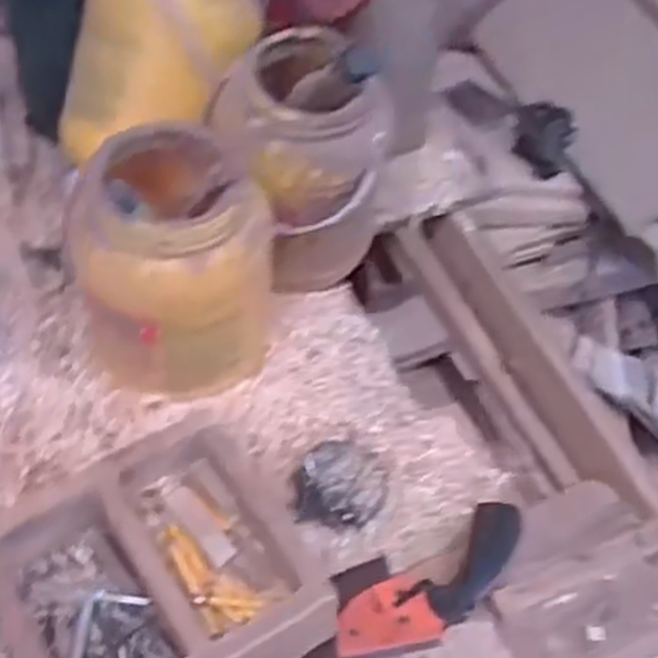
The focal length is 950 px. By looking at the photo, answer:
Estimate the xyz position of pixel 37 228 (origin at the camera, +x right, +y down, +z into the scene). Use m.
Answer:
(-0.277, -0.095, 0.912)

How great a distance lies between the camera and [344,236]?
0.923 metres

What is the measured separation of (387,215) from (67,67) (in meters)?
0.349

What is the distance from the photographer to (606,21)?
1.337m

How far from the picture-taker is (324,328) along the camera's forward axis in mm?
913

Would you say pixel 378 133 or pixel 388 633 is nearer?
pixel 388 633

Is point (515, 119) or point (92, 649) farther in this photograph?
point (515, 119)

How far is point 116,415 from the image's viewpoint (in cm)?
82.1

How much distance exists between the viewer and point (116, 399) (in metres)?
0.829

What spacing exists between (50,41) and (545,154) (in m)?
0.648

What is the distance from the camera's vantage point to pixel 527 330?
0.953 m

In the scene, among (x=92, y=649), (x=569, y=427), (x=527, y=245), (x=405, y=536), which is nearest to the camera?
(x=92, y=649)

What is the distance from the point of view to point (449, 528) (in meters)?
0.799

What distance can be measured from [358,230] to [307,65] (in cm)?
16.4

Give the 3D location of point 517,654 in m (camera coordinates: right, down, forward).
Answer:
(0.141, 0.243, 0.700)

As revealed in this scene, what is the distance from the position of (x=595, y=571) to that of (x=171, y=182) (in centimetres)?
46.6

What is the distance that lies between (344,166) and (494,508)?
309 millimetres

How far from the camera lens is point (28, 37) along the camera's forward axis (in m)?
0.917

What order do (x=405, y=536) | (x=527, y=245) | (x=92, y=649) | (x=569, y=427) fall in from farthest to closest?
(x=527, y=245) → (x=569, y=427) → (x=405, y=536) → (x=92, y=649)

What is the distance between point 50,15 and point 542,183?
64.5 cm

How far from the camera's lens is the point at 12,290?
0.861m

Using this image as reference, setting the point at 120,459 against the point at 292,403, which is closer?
the point at 120,459

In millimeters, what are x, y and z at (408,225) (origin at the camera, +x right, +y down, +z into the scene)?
(86, -111, 1029)
